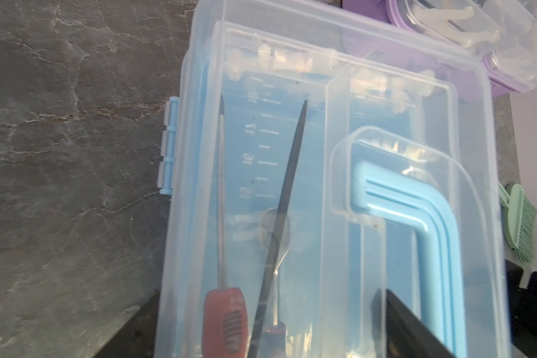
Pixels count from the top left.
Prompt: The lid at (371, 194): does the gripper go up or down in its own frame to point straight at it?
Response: up

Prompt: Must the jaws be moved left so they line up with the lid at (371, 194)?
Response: No

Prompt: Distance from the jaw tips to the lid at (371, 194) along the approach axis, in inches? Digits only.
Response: 0.4

